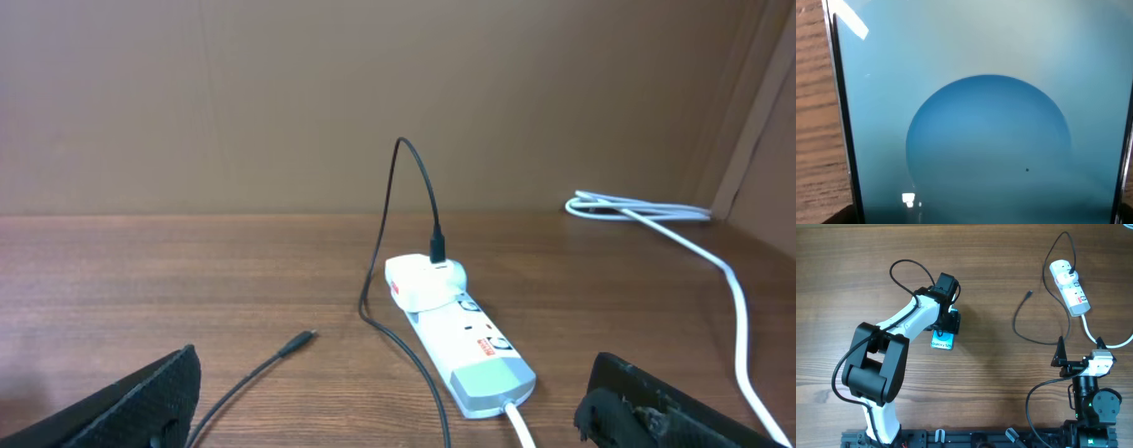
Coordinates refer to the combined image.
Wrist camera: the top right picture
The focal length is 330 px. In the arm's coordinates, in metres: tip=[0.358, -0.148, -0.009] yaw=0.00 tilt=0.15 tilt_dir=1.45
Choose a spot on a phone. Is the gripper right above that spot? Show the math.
Phone: at (986, 104)
Spot straight below the gripper: (983, 222)
Gap right in the image ≈ 0.001 m
Gap up in the image ≈ 0.037 m
Image right, in the arm's axes = (cos(yaw), sin(yaw)) = (cos(0.00), sin(0.00)) = (1.000, 0.000)
Image up, in the arm's axes = (-sin(yaw), cos(yaw)) = (0.000, 1.000)
Move = gap right · image right + gap up · image up = 0.001 · (1.000, 0.000) + 0.037 · (0.000, 1.000) = (0.001, 0.037) m
Target = tip + move = (0.358, -0.148) + (0.001, 0.037) = (0.359, -0.111) m
Distance to move = √(0.001² + 0.037²) = 0.037 m
Lined up (within 0.02 m)? 0.037 ≥ 0.02, so no
